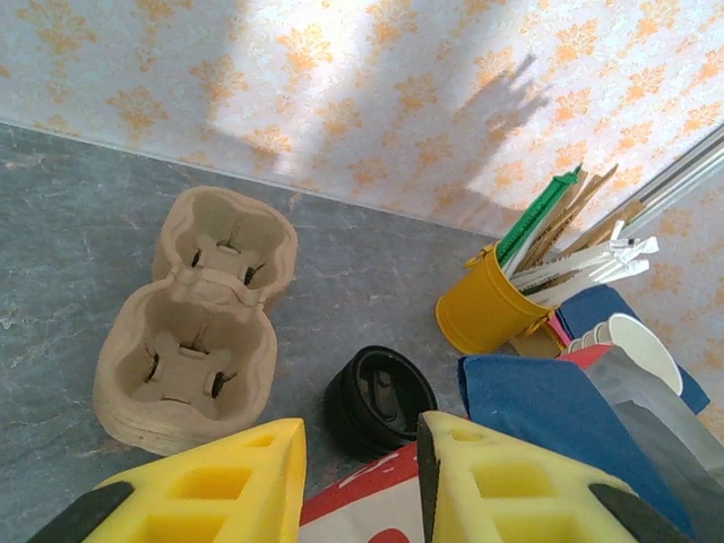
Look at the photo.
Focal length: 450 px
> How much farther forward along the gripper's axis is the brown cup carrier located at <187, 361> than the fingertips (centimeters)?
19.5
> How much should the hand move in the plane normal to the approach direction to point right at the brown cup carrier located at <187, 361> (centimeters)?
left: 12.9 and down: 12.9
